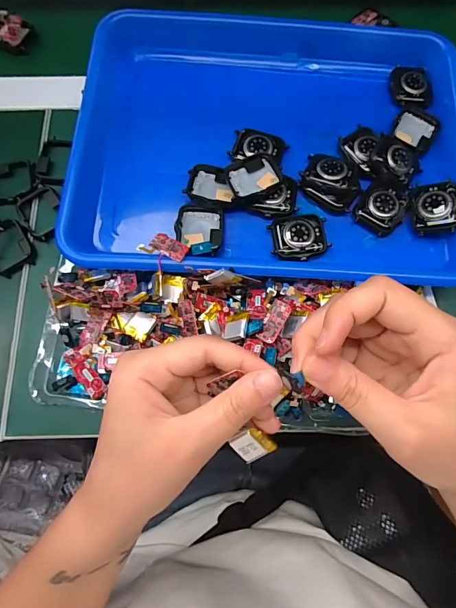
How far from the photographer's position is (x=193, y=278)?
0.292 meters

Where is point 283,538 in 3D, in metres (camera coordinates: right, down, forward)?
(0.048, 0.197, 0.339)

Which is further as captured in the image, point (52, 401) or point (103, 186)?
point (103, 186)

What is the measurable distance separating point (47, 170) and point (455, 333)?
1.119 ft

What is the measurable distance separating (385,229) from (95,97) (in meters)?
0.263

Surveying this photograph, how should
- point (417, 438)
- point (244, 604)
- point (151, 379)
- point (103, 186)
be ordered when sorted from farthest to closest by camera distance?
point (103, 186) > point (244, 604) > point (151, 379) > point (417, 438)

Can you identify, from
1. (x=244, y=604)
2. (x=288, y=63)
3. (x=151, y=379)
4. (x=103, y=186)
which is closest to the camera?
(x=151, y=379)

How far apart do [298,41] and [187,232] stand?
0.215 metres

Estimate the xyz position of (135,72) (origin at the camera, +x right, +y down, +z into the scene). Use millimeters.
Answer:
(-82, -204, 332)

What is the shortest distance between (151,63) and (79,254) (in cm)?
18.8

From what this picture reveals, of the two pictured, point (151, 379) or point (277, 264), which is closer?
point (151, 379)

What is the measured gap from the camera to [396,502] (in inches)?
14.63

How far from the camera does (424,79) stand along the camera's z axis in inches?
13.53

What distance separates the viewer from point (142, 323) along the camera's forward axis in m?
0.287

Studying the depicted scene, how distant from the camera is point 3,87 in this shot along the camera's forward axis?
377mm

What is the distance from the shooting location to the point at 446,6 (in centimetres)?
163.9

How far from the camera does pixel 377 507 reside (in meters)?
0.375

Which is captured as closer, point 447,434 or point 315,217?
point 447,434

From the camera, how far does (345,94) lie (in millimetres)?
348

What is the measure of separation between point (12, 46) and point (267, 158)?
29.9cm

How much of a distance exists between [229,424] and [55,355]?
0.179 m

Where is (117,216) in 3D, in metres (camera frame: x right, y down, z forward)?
(-0.094, -0.075, 0.327)

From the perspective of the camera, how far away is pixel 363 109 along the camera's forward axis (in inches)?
13.27
